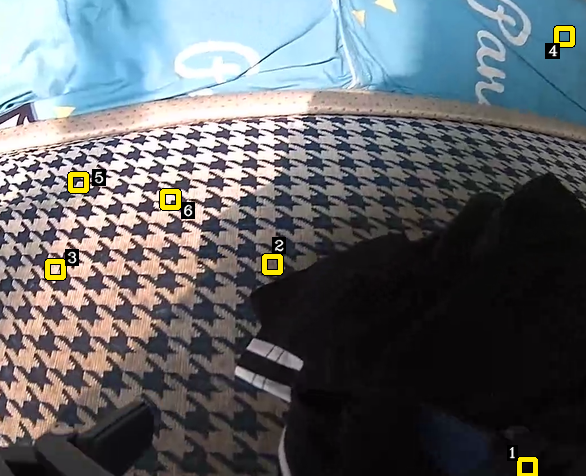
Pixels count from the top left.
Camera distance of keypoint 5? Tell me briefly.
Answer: That's 0.315 m.
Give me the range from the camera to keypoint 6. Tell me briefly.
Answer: Depth: 0.298 m.
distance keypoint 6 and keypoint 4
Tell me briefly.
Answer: I get 0.468 m.
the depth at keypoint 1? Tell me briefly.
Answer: I'd say 0.069 m.
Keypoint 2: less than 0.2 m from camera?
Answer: no
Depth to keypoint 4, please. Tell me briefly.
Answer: Looks like 0.378 m.
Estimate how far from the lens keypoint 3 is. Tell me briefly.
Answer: Roughly 0.254 m from the viewpoint.
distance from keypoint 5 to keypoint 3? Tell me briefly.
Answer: Close to 0.093 m.
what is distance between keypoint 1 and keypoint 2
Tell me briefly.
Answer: approx 0.202 m
